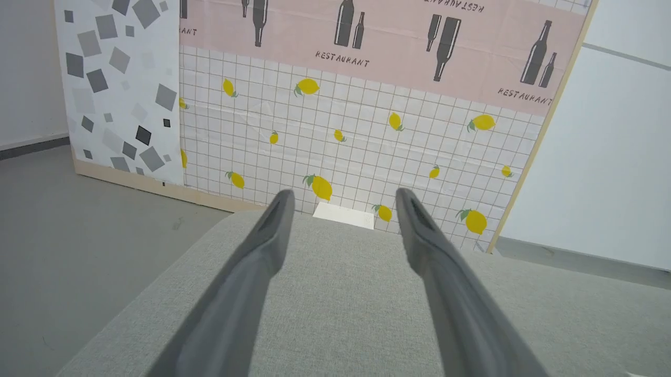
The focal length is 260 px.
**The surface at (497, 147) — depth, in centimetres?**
86.5 cm

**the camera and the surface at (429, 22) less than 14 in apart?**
No

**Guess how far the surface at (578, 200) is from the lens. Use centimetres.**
105.8 cm

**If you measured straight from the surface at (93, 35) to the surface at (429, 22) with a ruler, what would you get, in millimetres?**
1191 mm

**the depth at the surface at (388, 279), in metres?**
0.354 m

